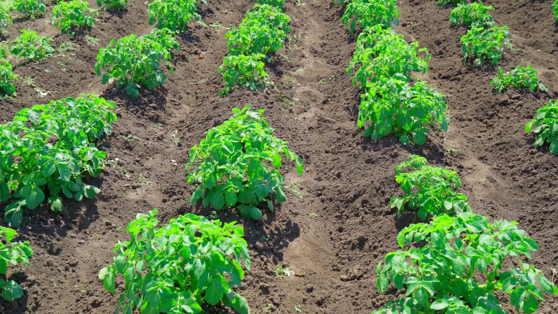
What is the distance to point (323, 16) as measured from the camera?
36.6 ft

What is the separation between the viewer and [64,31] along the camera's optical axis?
9820mm

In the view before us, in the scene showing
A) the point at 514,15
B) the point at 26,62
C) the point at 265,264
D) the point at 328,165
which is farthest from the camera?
the point at 514,15

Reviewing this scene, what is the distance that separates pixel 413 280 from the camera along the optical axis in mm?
3623

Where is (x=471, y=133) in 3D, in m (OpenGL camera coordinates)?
(2.65, 0.33, -7.27)

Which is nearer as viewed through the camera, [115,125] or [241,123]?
[241,123]

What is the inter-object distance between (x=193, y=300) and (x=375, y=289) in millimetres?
1850

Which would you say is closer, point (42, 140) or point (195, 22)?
point (42, 140)

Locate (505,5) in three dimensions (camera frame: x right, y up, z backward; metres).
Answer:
(4.64, 3.10, -10.80)

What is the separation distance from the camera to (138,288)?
12.4 feet

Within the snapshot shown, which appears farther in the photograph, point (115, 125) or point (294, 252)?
point (115, 125)

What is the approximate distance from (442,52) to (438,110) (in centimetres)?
348

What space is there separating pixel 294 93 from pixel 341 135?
4.68 feet

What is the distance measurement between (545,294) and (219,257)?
117 inches

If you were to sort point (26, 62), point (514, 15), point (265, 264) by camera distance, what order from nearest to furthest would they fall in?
point (265, 264) < point (26, 62) < point (514, 15)

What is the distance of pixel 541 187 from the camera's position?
235 inches

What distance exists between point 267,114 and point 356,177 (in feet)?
5.60

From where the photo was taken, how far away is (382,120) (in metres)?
6.30

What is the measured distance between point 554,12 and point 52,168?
8.69 m

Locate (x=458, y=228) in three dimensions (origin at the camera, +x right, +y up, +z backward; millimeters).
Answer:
(1270, -506, -3715)

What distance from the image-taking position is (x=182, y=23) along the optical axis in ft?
32.2

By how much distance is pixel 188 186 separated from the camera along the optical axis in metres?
6.05

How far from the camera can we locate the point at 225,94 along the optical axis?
7766 mm
